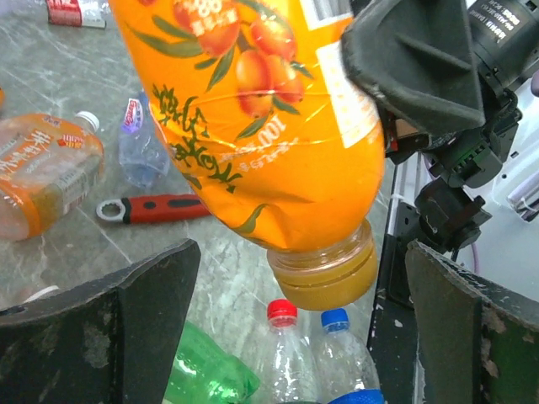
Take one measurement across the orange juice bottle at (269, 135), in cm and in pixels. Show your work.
Real size ≈ 5.9 cm
Edge pixels: (181, 170), (368, 98)
Size in the image = √((368 − 181)² + (170 − 98)²) = 200 px
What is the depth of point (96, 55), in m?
0.600
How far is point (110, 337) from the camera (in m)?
0.086
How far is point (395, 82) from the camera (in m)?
0.108
